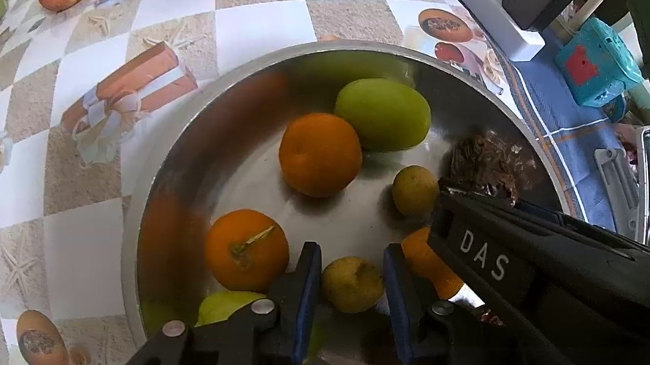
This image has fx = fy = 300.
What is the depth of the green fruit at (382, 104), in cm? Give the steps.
True span ≈ 3.8 cm
Edge pixels: (382, 77), (382, 152)
Span in pixels = 152 - 77 = 75 px
Distance = focal length * true span / span in pixels = 300 * 3.8 / 75 = 15.2 cm
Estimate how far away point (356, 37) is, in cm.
19.0
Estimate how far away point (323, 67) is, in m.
0.15
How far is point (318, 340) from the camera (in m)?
0.11
